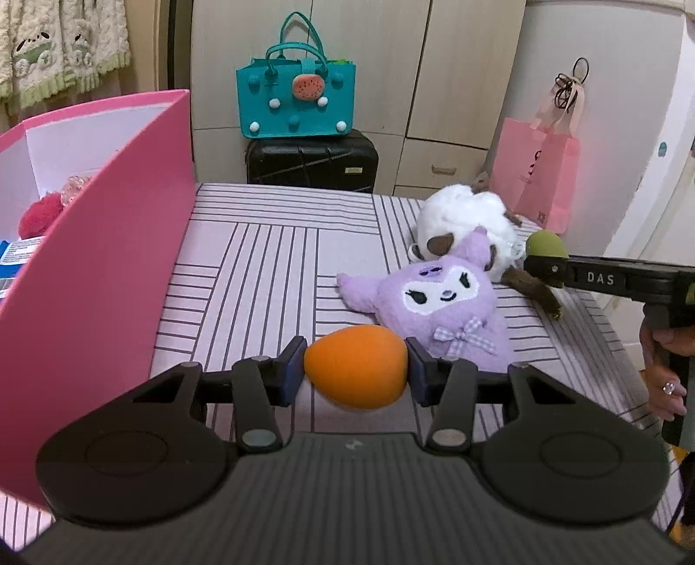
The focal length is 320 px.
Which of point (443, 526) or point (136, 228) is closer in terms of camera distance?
point (443, 526)

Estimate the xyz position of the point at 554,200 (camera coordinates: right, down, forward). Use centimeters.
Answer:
(51.0, -17.1, 68.8)

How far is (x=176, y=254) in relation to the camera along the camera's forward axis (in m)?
0.22

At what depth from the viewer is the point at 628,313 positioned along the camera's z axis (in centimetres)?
69.5

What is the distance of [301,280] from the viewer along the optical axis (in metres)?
0.23

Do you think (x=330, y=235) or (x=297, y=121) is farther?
(x=297, y=121)

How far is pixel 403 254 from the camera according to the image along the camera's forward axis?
272 millimetres

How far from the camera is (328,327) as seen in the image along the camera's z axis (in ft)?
0.66

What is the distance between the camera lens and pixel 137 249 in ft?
0.47

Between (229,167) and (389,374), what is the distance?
40.60 inches

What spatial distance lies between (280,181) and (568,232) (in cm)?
77.8

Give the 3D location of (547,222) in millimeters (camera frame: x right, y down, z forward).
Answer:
(500, -117, 714)

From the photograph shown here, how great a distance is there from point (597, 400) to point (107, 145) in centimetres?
46.3

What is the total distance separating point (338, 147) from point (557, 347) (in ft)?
2.42

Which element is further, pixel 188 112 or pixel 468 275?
pixel 188 112

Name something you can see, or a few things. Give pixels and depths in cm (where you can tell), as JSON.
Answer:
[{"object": "purple plush", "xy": [439, 300], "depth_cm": 18.1}, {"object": "striped table", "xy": [269, 261], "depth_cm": 24.1}, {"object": "tall pink box", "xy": [100, 244], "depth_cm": 10.1}, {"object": "red soft toy", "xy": [41, 213]}, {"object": "orange egg-shaped sponge", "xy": [356, 367], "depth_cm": 13.0}, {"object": "white fluffy plush", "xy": [469, 217], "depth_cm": 21.9}]

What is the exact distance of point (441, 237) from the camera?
0.730ft

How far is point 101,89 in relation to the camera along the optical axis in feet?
2.31
